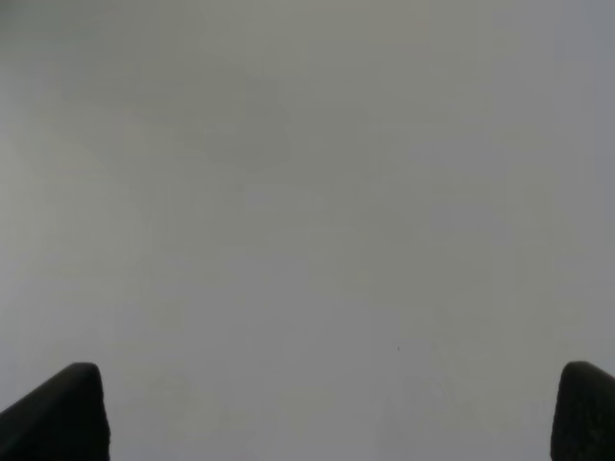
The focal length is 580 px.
- camera depth of point [253, 36] (cm): 42
- measured depth of point [364, 223] (cm): 37
- point [359, 28] distance from viewpoint (cm): 43
- further back: point [411, 381] or point [323, 17]: point [323, 17]
- point [18, 37] observed depth (cm): 40
- estimated depth of point [182, 368] (cm): 34
- 3D dist point [323, 17] to point [182, 368] (cm): 27
